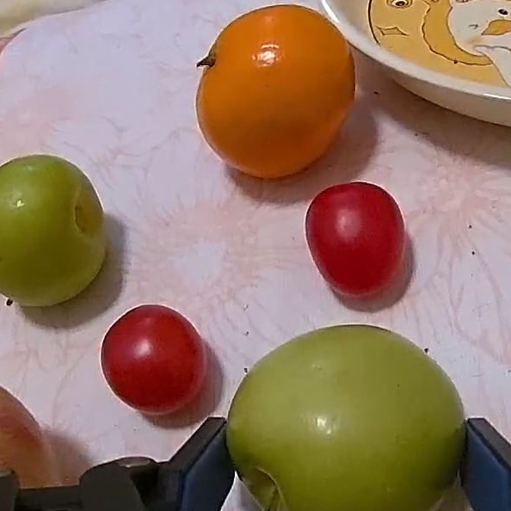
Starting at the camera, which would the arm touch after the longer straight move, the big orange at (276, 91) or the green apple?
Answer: the big orange
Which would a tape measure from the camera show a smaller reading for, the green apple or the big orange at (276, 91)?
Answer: the green apple
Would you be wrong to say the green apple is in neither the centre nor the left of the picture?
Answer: no
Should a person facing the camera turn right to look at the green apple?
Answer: no
